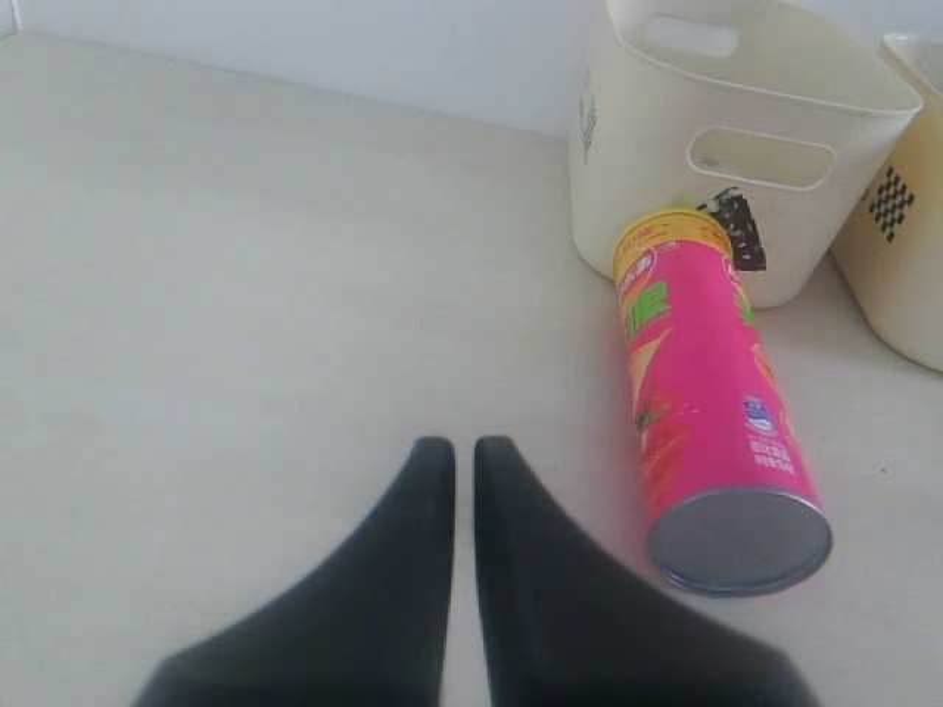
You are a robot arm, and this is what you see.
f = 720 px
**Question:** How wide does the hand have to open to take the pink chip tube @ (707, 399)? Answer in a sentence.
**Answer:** To grasp the pink chip tube @ (707, 399), the gripper must open about 0.062 m.

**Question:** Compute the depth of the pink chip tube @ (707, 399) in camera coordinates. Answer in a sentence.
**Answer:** The depth at the pink chip tube @ (707, 399) is 0.305 m.

